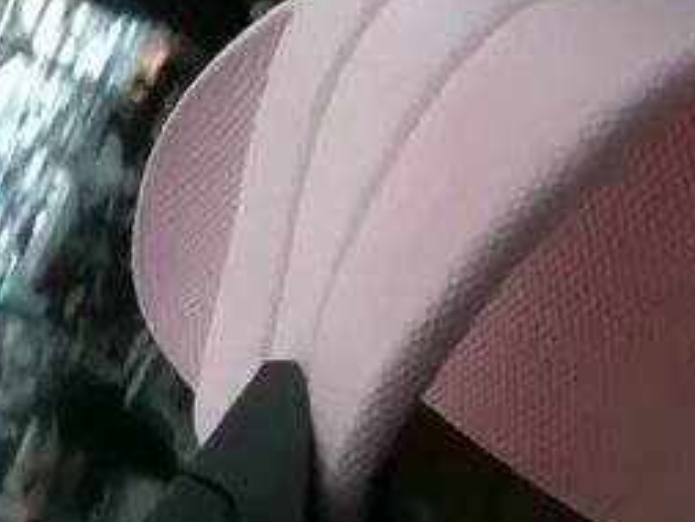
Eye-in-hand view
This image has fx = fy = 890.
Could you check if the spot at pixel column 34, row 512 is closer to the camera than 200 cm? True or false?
false
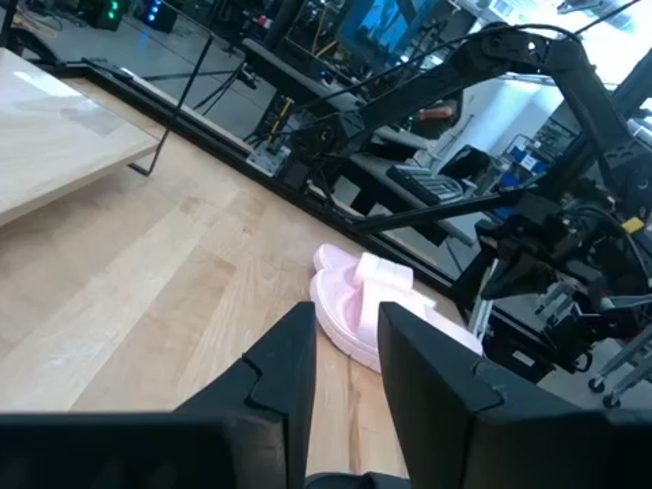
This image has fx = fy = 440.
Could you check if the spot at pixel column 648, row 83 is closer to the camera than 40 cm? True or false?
false
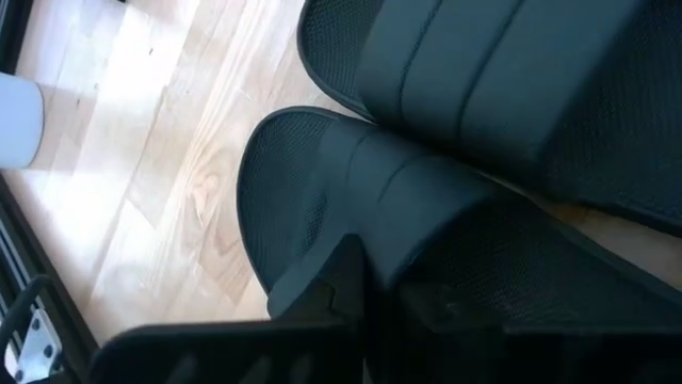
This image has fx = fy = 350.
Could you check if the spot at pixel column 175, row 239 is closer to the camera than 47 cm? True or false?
true
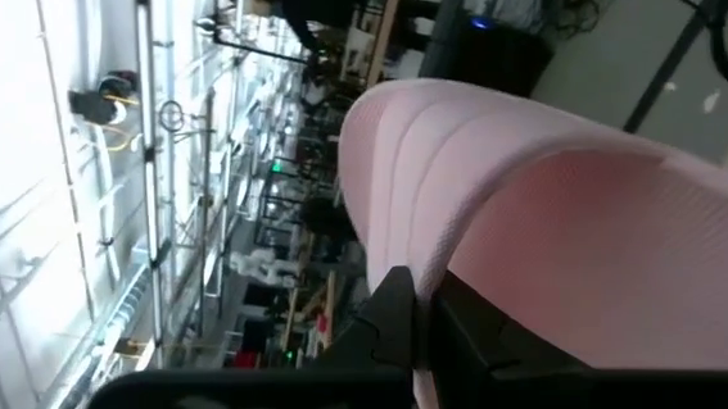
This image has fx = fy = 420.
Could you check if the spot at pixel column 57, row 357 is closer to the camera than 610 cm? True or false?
true
